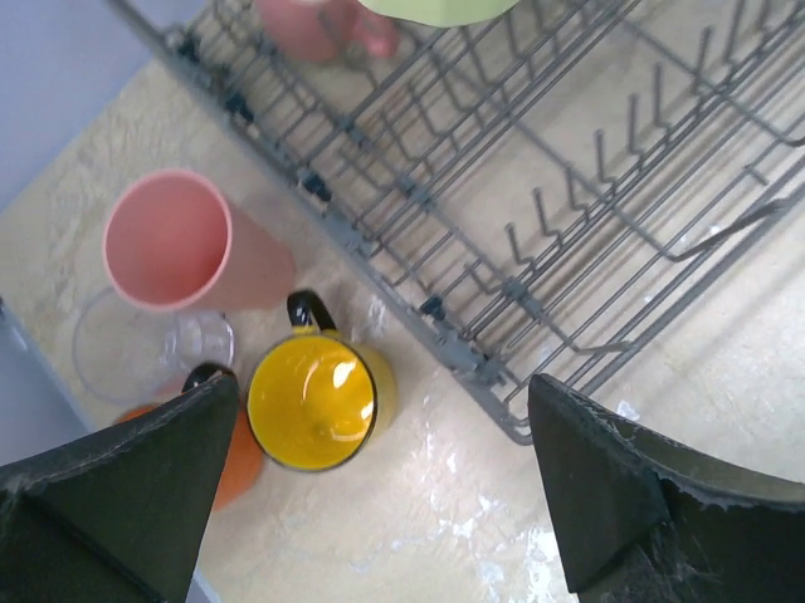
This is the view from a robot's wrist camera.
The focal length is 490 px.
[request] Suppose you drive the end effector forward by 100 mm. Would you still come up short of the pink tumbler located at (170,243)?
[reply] yes
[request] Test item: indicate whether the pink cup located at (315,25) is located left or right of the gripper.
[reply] left
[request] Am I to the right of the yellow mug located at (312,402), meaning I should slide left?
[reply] yes
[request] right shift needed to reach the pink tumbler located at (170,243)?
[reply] no
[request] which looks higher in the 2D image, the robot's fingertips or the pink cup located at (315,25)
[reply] the pink cup located at (315,25)
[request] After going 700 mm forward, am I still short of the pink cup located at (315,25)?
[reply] no
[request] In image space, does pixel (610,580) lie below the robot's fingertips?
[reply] yes
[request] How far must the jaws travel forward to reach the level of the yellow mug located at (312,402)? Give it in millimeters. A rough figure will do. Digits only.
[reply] 125
